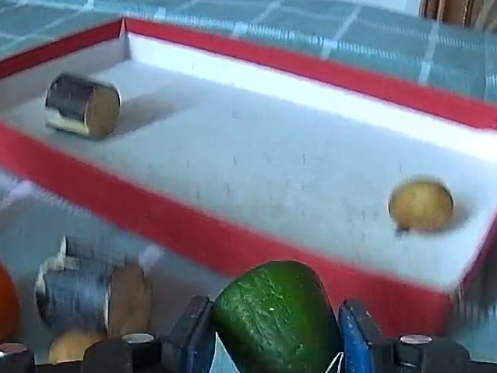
[request] Pushed sideways the short way to the frame's border, which border does the small tan round fruit near column 420, row 205 hit, right or left?
[reply] Right
[request] Which side of the photo, top or bottom, should a crop start from so that the small tan round fruit near column 420, row 205 disappears before the bark-covered cylinder near column 94, row 297?
[reply] Top
[request] After mirroring the image left-to-right, is the bark-covered cylinder near column 94, row 297 on the left or right side?
[reply] Right
[request] Which side of the bark-covered cylinder near column 94, row 297, left or right from the camera's view, can a gripper come in from sideways with no risk of bumping the small tan round fruit near column 420, row 205?
[reply] Left
[request] Suppose the dark cut cylinder near column 82, row 107 and the bark-covered cylinder near column 94, row 297 were aligned directly in front of the lens, one behind the other. Which would be hidden, the bark-covered cylinder near column 94, row 297 or the dark cut cylinder near column 82, row 107?
[reply] The dark cut cylinder
